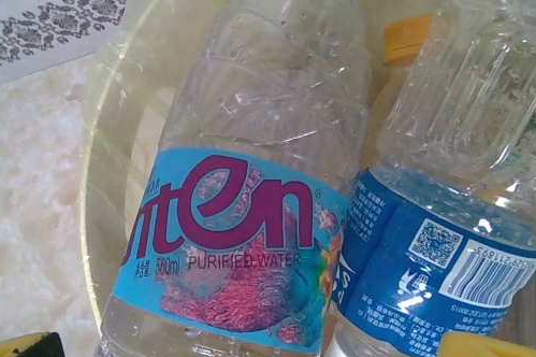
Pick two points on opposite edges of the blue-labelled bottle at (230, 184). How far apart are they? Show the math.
Real size: about 6.2 cm
Endpoints: (154, 167), (346, 212)
Size in the image = sqrt((346 - 154)^2 + (212 - 167)^2) = 197 px
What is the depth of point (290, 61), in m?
0.136
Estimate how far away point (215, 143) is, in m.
0.123
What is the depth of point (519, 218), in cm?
12.9
